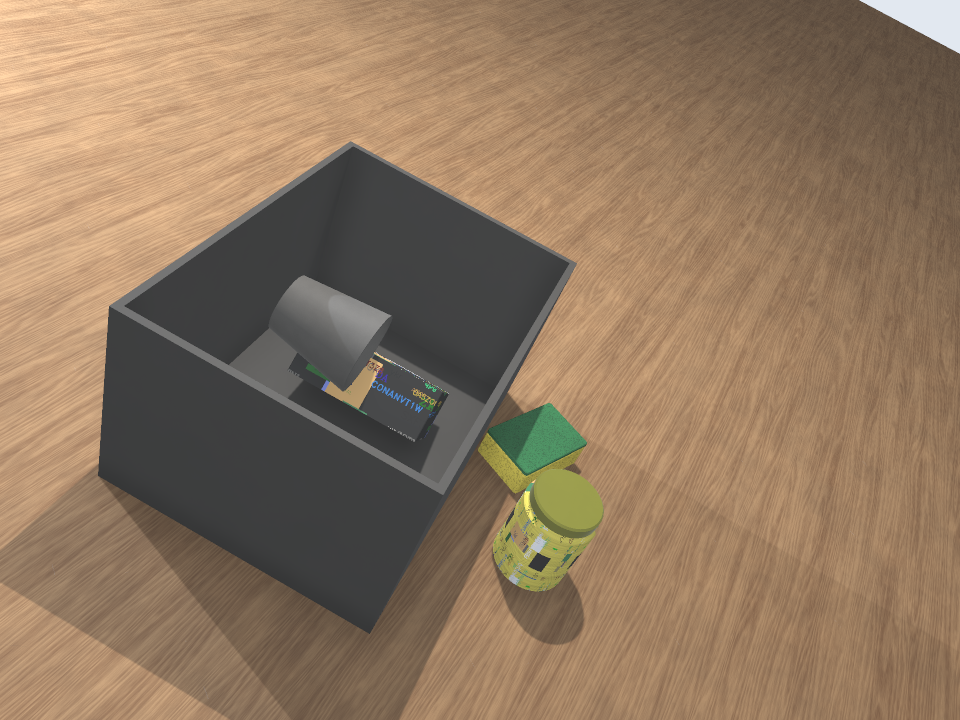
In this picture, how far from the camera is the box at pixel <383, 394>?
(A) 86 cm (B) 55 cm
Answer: (A) 86 cm
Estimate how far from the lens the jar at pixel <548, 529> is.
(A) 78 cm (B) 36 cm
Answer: (A) 78 cm
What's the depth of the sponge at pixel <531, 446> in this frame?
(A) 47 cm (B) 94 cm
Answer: (B) 94 cm
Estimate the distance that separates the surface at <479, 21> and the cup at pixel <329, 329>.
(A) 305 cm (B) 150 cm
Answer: (B) 150 cm
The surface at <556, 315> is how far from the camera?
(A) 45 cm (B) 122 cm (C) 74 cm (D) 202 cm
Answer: (B) 122 cm
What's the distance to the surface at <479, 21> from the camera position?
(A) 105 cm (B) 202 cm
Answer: (B) 202 cm
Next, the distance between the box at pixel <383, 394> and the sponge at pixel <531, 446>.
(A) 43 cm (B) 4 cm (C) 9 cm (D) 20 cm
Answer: (D) 20 cm
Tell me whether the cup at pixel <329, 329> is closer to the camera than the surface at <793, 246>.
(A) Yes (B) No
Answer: (A) Yes
